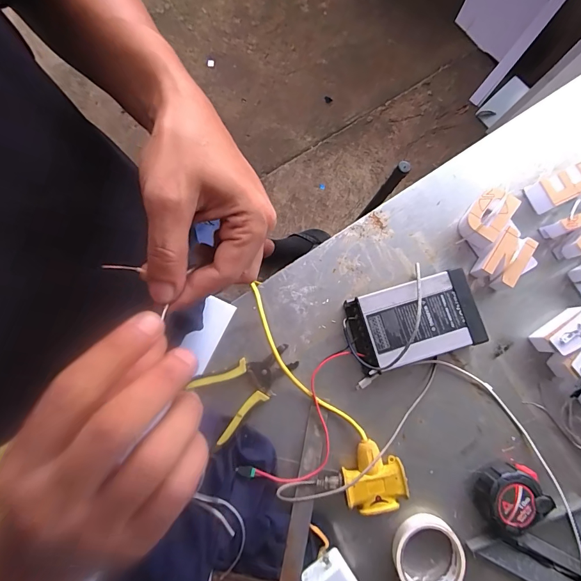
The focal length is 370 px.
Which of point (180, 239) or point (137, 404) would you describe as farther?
point (180, 239)

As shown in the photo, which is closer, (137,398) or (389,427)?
(137,398)

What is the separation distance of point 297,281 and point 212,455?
26.9cm

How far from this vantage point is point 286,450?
543mm

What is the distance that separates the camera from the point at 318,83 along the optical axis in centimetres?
145.7

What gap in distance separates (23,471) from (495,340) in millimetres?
573

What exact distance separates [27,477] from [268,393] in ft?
1.296

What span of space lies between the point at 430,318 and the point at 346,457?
238 millimetres

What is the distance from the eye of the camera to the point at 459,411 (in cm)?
54.5

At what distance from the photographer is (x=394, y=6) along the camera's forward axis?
5.007ft

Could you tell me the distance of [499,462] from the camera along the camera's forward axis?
1.743 ft

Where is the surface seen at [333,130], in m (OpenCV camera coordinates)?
(0.174, -0.646, 1.427)

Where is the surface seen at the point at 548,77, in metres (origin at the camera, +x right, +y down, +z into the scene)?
(0.981, -0.811, 1.273)

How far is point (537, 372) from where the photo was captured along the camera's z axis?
0.545 m

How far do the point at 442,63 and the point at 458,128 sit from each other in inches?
13.00

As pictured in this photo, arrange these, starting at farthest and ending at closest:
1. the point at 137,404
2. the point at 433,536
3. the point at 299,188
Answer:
the point at 299,188, the point at 433,536, the point at 137,404

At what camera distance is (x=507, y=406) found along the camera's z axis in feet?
1.778

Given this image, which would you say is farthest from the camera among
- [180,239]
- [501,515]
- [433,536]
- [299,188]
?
[299,188]

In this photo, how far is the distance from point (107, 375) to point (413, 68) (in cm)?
178.4

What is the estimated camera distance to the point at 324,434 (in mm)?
536

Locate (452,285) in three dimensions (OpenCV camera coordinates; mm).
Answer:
(236, -9, 517)

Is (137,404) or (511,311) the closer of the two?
(137,404)

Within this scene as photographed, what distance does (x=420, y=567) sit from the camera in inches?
20.72
